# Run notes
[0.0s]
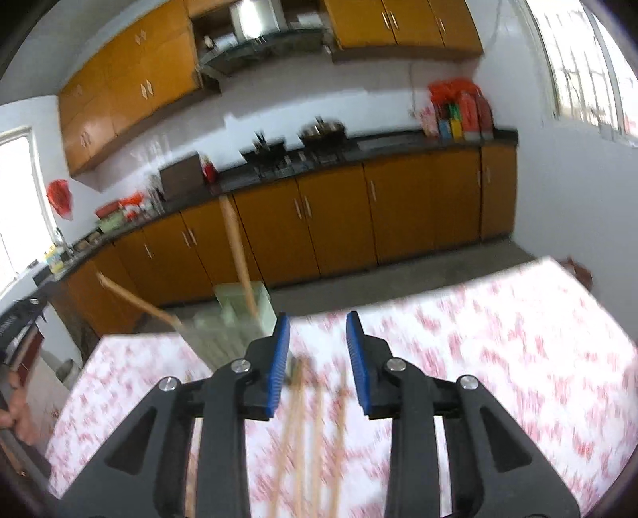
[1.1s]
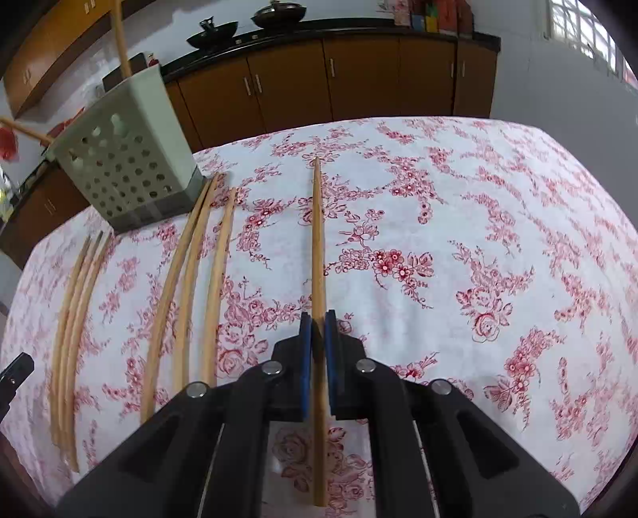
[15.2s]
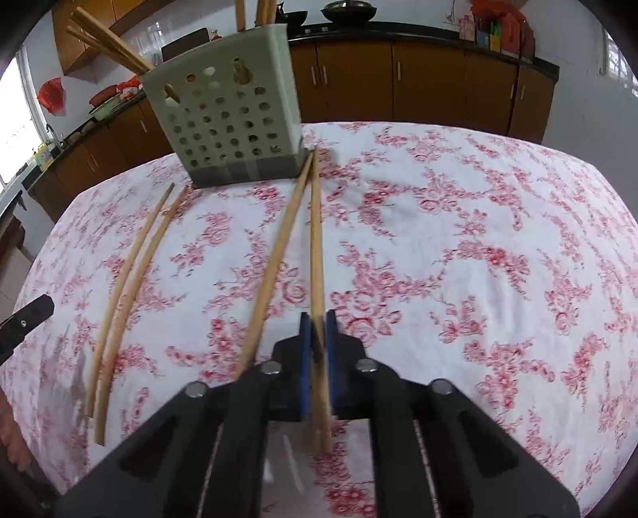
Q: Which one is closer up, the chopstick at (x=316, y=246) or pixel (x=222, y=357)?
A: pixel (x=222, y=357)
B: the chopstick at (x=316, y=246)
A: A
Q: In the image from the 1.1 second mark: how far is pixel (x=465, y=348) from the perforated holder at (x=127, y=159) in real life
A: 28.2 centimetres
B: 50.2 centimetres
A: A
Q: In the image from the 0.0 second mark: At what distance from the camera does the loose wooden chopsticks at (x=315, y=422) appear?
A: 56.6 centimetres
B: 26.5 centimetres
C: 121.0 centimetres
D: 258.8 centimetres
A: B
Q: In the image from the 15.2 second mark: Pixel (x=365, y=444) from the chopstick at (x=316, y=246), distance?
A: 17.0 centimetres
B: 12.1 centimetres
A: B
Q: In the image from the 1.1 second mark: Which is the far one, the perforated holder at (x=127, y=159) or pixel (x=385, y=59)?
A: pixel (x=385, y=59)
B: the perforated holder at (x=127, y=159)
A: A
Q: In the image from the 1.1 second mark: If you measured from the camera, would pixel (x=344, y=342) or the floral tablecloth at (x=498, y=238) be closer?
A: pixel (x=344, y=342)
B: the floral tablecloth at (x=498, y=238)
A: A
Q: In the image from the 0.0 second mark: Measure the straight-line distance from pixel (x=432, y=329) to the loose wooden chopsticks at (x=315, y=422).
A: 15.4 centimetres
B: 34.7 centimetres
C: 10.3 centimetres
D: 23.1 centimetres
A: D
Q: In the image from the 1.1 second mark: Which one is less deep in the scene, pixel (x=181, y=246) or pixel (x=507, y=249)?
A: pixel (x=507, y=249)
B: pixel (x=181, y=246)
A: A
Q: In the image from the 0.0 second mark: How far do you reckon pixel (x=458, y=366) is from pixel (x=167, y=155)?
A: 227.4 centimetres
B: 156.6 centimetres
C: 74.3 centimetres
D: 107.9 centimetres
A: A
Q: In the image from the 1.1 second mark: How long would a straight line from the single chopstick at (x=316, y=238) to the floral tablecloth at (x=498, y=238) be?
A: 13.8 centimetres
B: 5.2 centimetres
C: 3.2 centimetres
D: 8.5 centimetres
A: A
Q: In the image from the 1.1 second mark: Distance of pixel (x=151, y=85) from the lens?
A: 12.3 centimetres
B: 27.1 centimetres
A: A
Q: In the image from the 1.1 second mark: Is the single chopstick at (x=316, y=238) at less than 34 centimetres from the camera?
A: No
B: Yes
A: B
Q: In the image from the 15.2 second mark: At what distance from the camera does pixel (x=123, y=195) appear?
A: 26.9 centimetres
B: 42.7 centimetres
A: A
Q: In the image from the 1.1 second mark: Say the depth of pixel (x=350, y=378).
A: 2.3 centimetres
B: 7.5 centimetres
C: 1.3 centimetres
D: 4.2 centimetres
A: B
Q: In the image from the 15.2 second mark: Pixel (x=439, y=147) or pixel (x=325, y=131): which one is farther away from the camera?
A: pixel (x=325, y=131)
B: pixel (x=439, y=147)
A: A
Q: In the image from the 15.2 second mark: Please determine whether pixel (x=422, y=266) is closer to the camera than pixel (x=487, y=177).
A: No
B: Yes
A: B
